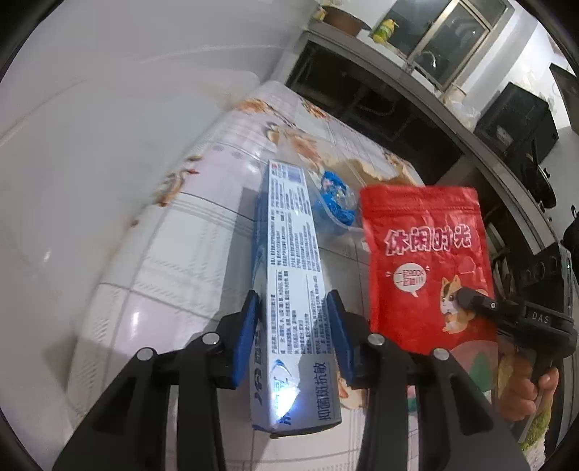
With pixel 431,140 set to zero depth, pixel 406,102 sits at -0.25 m.
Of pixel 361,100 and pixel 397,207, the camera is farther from pixel 361,100.
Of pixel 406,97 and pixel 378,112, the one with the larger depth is pixel 378,112.
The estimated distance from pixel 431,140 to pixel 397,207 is 1.49 m.
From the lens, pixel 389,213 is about 0.17 m away.
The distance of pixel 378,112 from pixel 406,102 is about 0.23 m.
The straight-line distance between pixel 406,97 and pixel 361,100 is 0.36 m.
